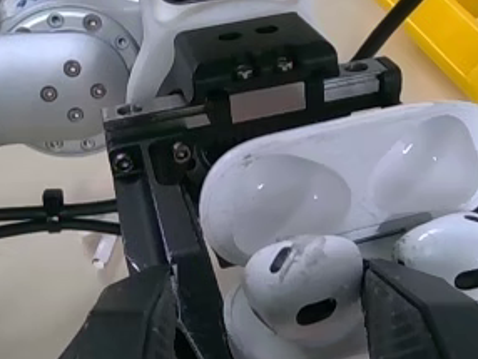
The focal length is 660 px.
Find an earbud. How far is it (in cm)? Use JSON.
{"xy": [305, 279], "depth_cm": 10.6}
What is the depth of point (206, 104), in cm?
16.3
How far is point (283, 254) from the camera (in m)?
0.107
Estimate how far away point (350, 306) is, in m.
0.110
